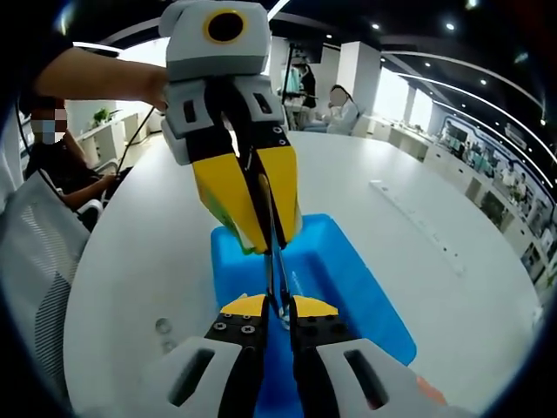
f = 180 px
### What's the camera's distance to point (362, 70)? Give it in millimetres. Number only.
2730

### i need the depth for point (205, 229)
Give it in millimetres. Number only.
229

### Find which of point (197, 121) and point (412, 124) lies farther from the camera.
point (412, 124)

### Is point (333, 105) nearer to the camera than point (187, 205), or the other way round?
point (187, 205)

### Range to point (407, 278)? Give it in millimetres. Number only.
188

